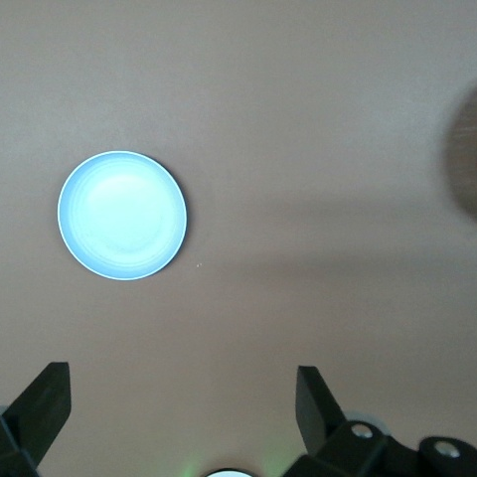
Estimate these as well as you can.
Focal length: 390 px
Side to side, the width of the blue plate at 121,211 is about 19.8 centimetres.
